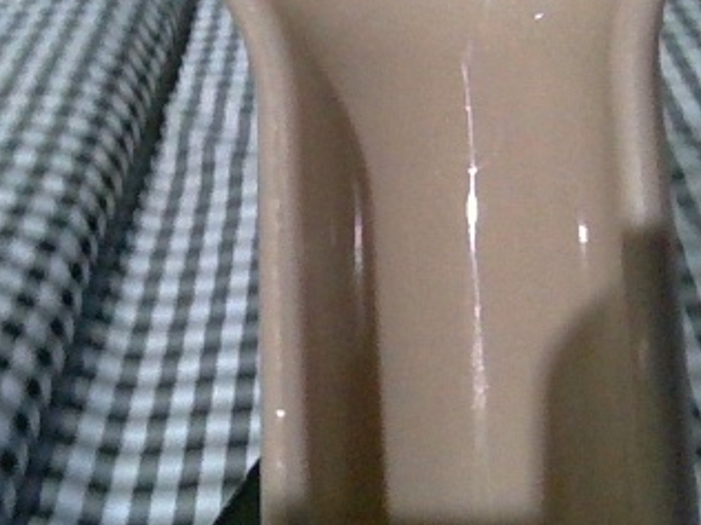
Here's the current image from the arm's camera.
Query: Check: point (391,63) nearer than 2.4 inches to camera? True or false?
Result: false
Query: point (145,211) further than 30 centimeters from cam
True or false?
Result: true
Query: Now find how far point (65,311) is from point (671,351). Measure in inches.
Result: 16.4 inches
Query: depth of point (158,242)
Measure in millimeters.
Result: 541 millimeters
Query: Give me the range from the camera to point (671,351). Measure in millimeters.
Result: 68 millimeters
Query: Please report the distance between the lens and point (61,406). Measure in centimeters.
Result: 43.7 centimeters
